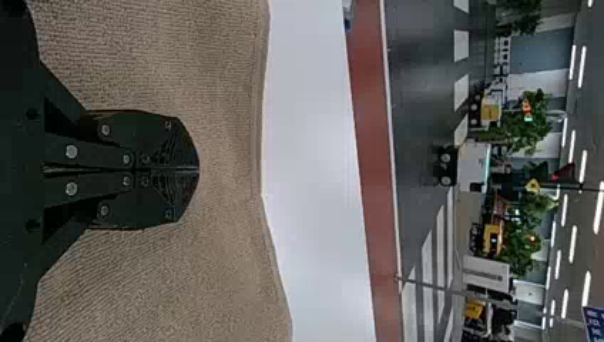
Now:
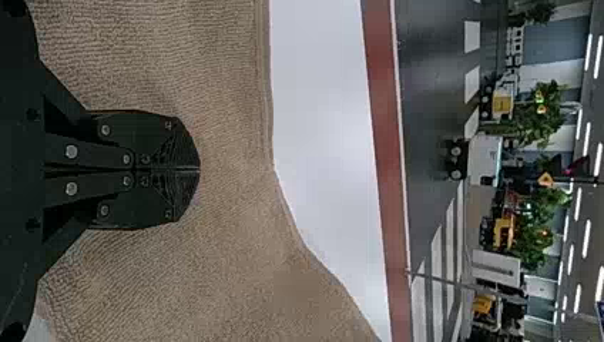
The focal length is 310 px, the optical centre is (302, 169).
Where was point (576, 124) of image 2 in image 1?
[561, 132]
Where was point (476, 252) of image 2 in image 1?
[466, 258]
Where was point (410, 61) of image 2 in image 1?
[400, 69]
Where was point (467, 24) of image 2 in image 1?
[456, 34]
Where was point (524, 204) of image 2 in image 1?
[513, 210]
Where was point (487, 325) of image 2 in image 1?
[478, 331]
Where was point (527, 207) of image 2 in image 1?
[516, 213]
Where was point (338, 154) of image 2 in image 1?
[319, 158]
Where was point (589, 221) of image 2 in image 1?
[575, 227]
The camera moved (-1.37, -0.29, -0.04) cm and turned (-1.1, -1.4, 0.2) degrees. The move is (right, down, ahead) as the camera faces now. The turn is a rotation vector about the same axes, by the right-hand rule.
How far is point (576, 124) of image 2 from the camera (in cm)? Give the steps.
Match in image 1: (561, 132)
Lens distortion: small
Without the rotation = (561, 132) rotated by (1.1, 1.4, -0.2) degrees = (575, 124)
Disparity in x = 575 − 576 = -1 px, too small to triangulate
Estimated depth ≈ 1110.0 cm
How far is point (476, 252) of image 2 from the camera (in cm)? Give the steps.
Match in image 1: (466, 258)
Lens distortion: small
Without the rotation = (466, 258) rotated by (1.1, 1.4, -0.2) degrees = (475, 252)
Disparity in x = 475 − 476 = -1 px, too small to triangulate
Estimated depth ≈ 660.9 cm
